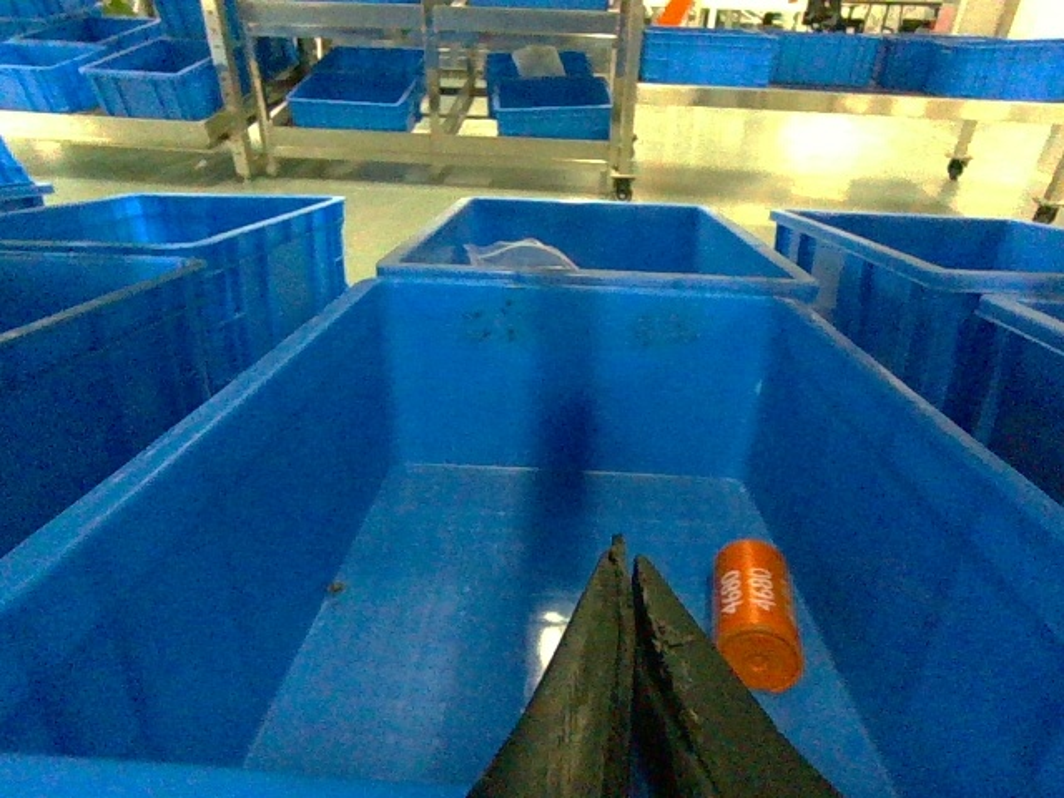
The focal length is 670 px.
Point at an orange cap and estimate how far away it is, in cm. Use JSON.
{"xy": [758, 614], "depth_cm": 34.7}
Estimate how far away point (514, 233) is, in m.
0.938
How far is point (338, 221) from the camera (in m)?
0.927
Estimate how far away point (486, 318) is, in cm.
50.4
